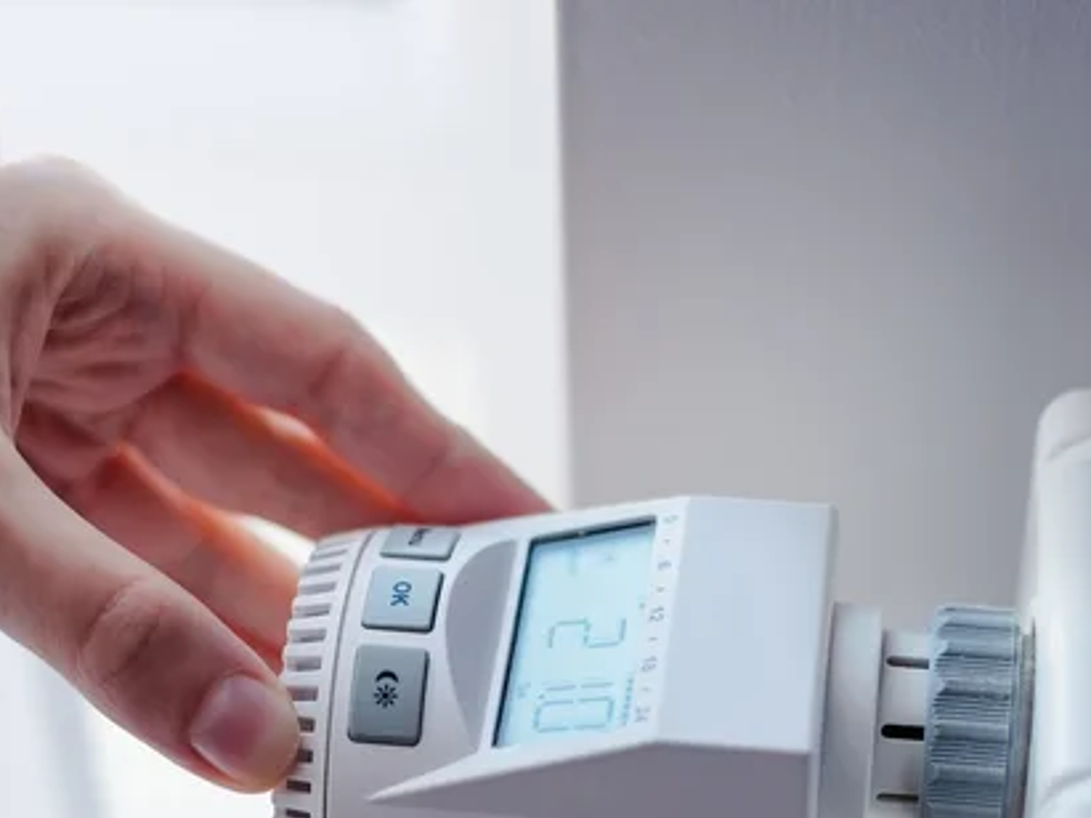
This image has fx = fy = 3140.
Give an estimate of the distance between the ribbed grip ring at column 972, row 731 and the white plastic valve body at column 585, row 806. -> about 1.9 inches
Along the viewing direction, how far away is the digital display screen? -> about 15.9 inches
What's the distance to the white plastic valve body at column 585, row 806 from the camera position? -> about 15.1 inches
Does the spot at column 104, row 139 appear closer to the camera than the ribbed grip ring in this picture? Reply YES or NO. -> NO
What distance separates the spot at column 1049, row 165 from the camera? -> about 17.7 inches
